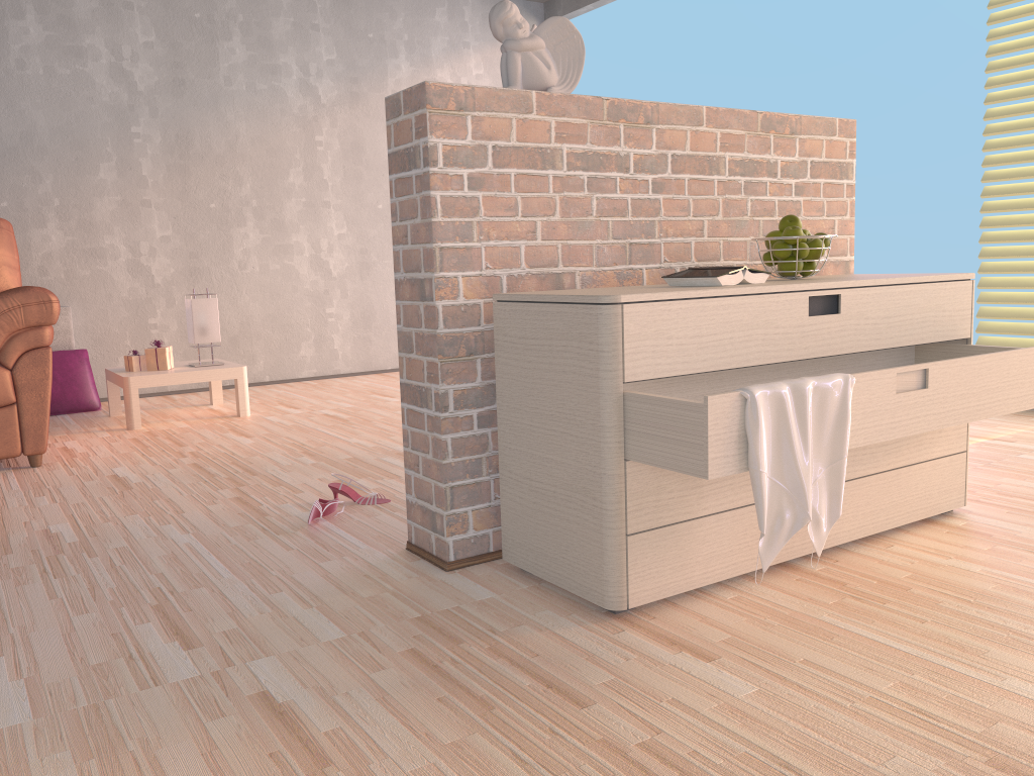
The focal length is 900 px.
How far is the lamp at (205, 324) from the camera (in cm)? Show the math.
Edges: (195, 293), (201, 365)
Actual span ≈ 35.2 cm
Span in the image = √((201 − 195)² + (365 − 293)²) = 72 px
Depth = focal length × actual span / span in the image = 900 × 35.2 / 72 = 440.0 cm
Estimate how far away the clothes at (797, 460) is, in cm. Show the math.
Edges: (801, 377), (817, 556)
Actual span ≈ 32.5 cm
Span in the image = √((817 − 801)² + (556 − 377)²) = 180 px
Depth = focal length × actual span / span in the image = 900 × 32.5 / 180 = 162.5 cm
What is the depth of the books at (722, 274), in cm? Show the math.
Edges: (664, 278), (769, 274)
Actual span ≈ 23.5 cm
Span in the image = √((769 − 664)² + (278 − 274)²) = 105 px
Depth = focal length × actual span / span in the image = 900 × 23.5 / 105 = 201.4 cm
